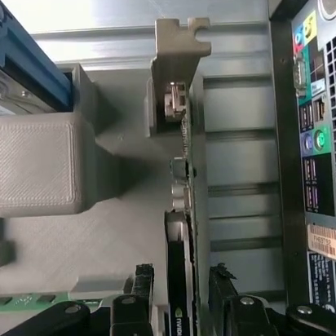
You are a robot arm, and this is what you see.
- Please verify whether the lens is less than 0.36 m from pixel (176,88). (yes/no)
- yes
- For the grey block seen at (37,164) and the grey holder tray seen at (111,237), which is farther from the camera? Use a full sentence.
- From the camera's viewpoint, the farther of the grey block seen at (37,164) and the grey holder tray seen at (111,237) is the grey holder tray.
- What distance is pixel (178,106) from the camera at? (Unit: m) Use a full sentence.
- In this image, the depth of pixel (178,106) is roughly 0.152 m.
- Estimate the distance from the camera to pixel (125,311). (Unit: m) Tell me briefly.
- Along the camera's viewing axis, pixel (125,311) is 0.095 m out.
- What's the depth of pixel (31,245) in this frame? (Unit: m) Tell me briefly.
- Pixel (31,245) lies at roughly 0.223 m from the camera.
